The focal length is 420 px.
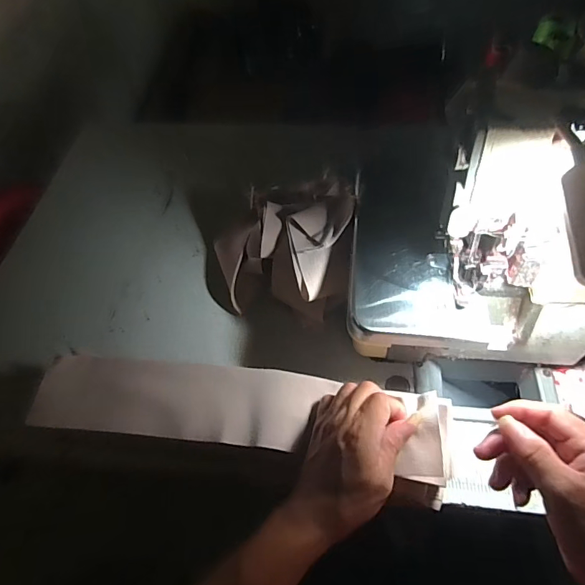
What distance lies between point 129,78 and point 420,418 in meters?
1.70

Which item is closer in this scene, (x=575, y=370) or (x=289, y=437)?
(x=289, y=437)

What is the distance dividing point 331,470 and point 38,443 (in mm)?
587

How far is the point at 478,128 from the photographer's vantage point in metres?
0.28

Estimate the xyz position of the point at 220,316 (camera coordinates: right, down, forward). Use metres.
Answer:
(-0.084, 0.027, 0.493)

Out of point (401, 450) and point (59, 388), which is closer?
point (401, 450)

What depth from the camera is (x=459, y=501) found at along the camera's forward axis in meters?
0.38

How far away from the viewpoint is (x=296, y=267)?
43.2 centimetres

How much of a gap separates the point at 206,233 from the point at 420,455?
1.237 ft

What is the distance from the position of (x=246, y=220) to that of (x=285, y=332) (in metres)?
0.18

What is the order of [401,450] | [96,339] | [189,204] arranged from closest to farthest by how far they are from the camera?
1. [401,450]
2. [96,339]
3. [189,204]

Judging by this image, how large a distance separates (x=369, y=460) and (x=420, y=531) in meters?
0.26

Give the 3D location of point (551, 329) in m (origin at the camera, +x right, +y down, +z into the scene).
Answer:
(0.232, 0.032, 0.380)

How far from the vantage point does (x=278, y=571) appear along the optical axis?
29.1 cm

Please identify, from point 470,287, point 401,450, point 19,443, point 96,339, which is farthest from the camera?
point 19,443

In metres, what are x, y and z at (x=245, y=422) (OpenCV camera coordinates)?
(-0.041, 0.111, 0.368)

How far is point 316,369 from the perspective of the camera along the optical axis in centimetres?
45.6

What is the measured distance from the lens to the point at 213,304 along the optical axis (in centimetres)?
50.2

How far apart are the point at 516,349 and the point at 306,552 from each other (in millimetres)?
262

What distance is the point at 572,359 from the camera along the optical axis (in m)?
0.41

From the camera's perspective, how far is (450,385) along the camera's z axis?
51.0 centimetres

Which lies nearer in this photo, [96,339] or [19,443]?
[96,339]

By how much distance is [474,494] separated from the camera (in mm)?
381
